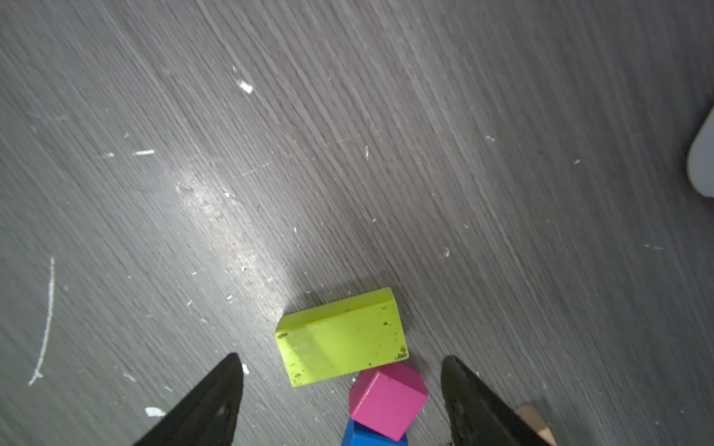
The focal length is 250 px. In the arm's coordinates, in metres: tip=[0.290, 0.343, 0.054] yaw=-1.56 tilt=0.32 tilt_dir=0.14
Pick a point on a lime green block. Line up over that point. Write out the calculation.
Lime green block: pixel (340, 338)
Spot straight below the gripper: (343, 332)
Gap right in the picture ≈ -0.002 m
Gap up in the picture ≈ -0.003 m
Picture right, in the arm's axes = (cos(yaw), sin(yaw)) = (cos(-1.56), sin(-1.56)) = (0.011, -1.000)
Picture up, in the arm's axes = (-sin(yaw), cos(yaw)) = (1.000, 0.011)
Move = gap right × picture right + gap up × picture up = -0.002 × (0.011, -1.000) + (-0.003) × (1.000, 0.011) = (-0.003, 0.002) m
New position = tip + move = (0.290, 0.343) + (-0.003, 0.002) = (0.287, 0.345) m
Distance to move = √((-0.003)² + 0.002²) = 0.004 m
Lined up before the move (within 0.02 m)? 0.004 < 0.02, so yes
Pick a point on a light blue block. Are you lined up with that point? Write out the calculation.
Light blue block: pixel (358, 431)
Spot straight below the gripper: (343, 332)
Gap right in the picture ≈ 0.007 m
Gap up in the picture ≈ -0.054 m
Picture right, in the arm's axes = (cos(yaw), sin(yaw)) = (cos(-1.56), sin(-1.56)) = (0.011, -1.000)
Picture up, in the arm's axes = (-sin(yaw), cos(yaw)) = (1.000, 0.011)
Move = gap right × picture right + gap up × picture up = 0.007 × (0.011, -1.000) + (-0.054) × (1.000, 0.011) = (-0.054, -0.008) m
New position = tip + move = (0.290, 0.343) + (-0.054, -0.008) = (0.236, 0.335) m
Distance to move = √((-0.054)² + (-0.008)²) = 0.055 m
Lined up (within 0.02 m)? 0.055 ≥ 0.02, so no
